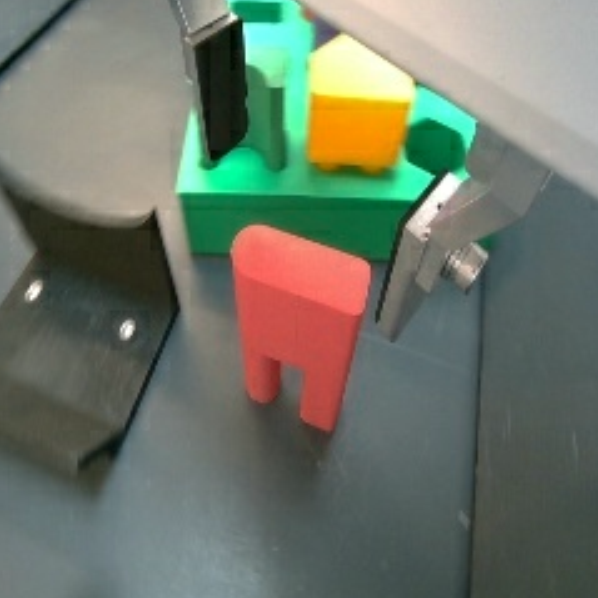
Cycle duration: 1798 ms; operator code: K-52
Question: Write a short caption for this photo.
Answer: Robot gripper over a red block

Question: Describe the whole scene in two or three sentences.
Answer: A red two-legged block stands on a dark grey surface between the metal fingers of a gripper. Behind it is a green base holding a yellow-orange block and a green piece, and a black bent bracket with two screws sits to the left.

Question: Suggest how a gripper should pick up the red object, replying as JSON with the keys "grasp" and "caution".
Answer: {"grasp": "Close the fingers on opposite sides of its upper part and lift straight up", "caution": "Avoid knocking it over, as it stands on two narrow legs"}

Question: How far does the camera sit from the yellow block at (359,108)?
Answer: 23.8 centimetres

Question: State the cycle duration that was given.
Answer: The cycle duration is 1798 ms.

